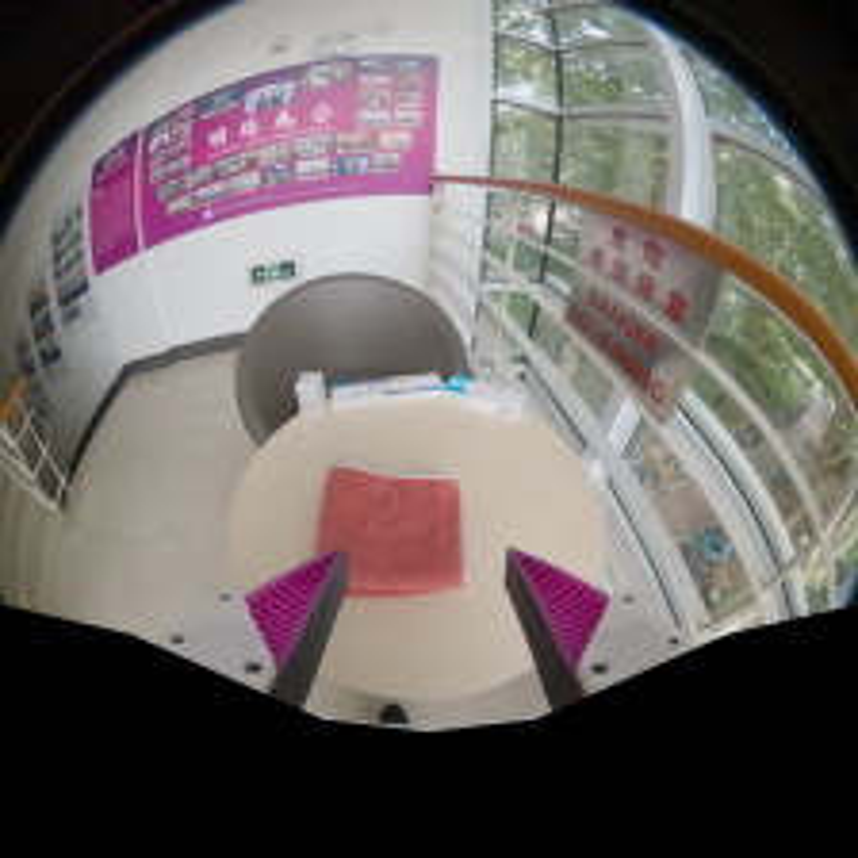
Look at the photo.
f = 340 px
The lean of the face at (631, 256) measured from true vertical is 0°.
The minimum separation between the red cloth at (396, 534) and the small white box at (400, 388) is 20.6 centimeters.
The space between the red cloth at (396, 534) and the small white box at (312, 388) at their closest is 17.5 centimeters.
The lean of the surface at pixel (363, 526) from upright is 88°.
